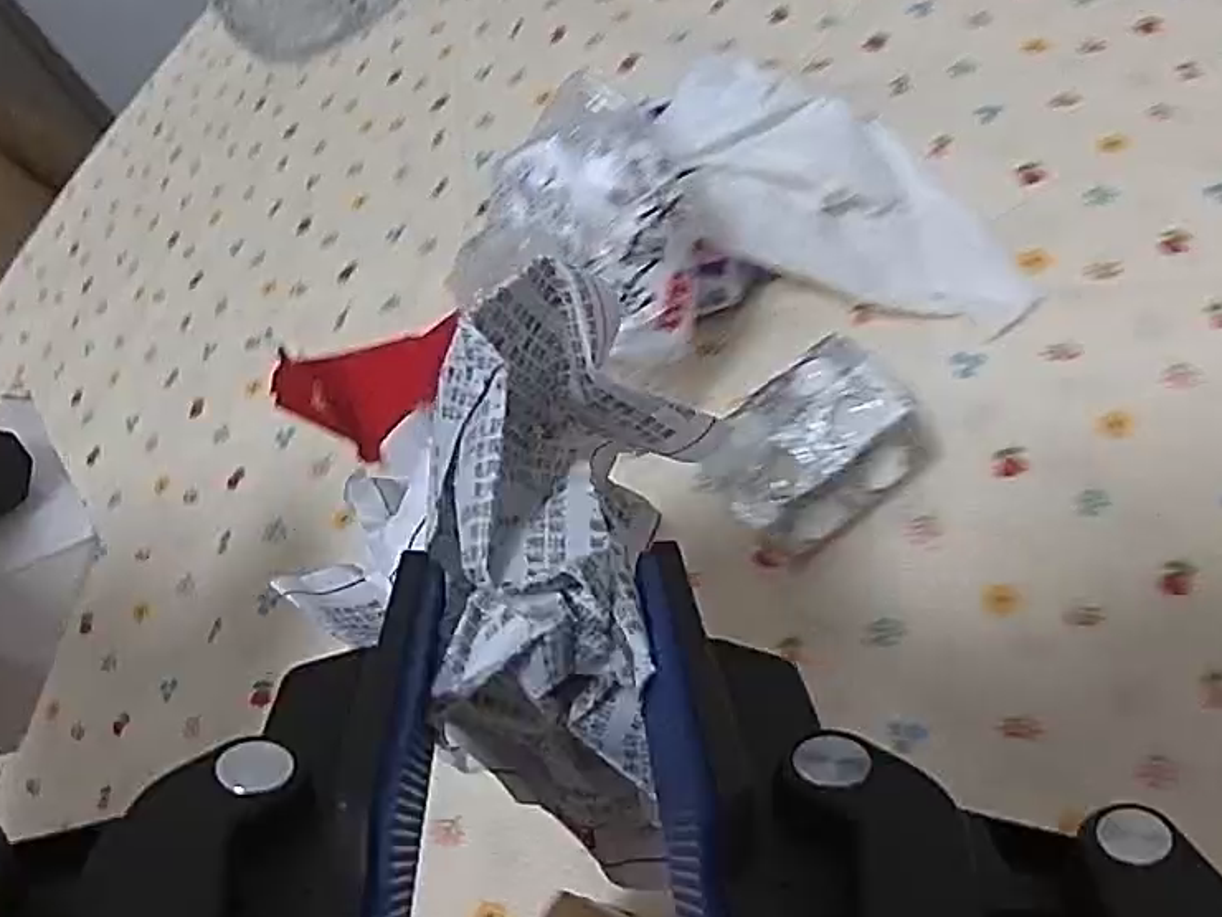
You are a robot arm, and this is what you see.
Query: Is the crumpled printed receipt seen at 532,504 on the right-hand or left-hand side of the white tissue seen at 829,190 in this picture?
Result: Left.
Query: Keeping the crumpled printed receipt seen at 532,504 where it is, which way must the foil blister pack seen at 821,446 be moved to reach it, right or left?
Result: Left.
Query: As the camera sees it, how much left or right, up or down, and forward or back does the red scrap seen at 367,397 need to travel to get to the white tissue seen at 829,190?
Result: 12.3 cm right; 5.5 cm up; 4.4 cm back.
Query: In the picture, does the path from the white tissue seen at 829,190 to the crumpled printed receipt seen at 532,504 go down or up?
Result: Down.
Query: Moving the foil blister pack seen at 821,446 so it sits at the red scrap seen at 367,397: farther from the camera, or closer to the camera?
Result: Farther.
